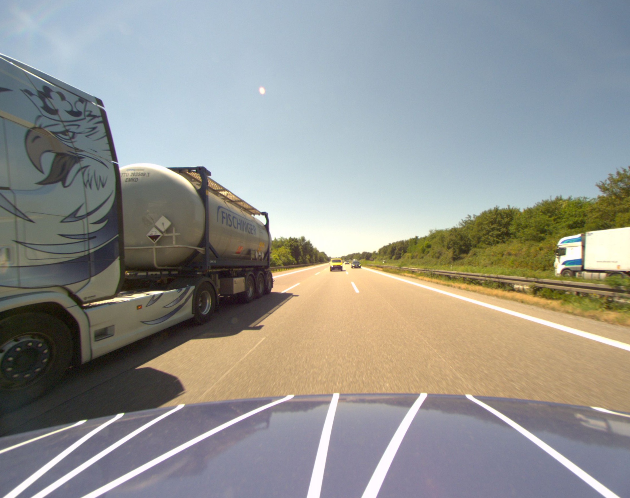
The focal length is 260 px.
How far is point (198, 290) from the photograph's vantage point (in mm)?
6559

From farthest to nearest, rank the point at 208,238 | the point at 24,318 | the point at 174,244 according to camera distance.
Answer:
the point at 208,238
the point at 174,244
the point at 24,318

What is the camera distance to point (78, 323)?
3.79 meters

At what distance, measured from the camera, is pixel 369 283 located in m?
17.8

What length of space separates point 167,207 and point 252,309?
14.6ft

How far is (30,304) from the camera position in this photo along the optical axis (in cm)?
316

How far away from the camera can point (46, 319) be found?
149 inches

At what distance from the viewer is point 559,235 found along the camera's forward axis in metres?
36.1

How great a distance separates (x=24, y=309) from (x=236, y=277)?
6.36m

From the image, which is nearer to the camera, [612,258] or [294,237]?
[612,258]

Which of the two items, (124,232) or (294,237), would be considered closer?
(124,232)

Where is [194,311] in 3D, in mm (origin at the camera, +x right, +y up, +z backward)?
(-2782, -1466, -6239)

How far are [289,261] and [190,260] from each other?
5953 centimetres

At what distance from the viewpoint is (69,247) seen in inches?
143

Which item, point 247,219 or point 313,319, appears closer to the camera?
point 313,319

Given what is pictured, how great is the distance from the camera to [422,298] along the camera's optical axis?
34.5 feet

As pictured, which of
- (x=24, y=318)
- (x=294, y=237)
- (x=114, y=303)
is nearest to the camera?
(x=24, y=318)

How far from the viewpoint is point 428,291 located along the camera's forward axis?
12.4 m

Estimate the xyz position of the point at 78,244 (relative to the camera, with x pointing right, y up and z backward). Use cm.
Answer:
(-309, 5, -371)

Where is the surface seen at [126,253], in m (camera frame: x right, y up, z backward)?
(-2.96, -0.08, -4.40)

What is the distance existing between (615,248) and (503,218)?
144 feet

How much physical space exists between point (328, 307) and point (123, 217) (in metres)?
6.43

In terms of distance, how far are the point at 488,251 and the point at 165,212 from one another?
61.4 m
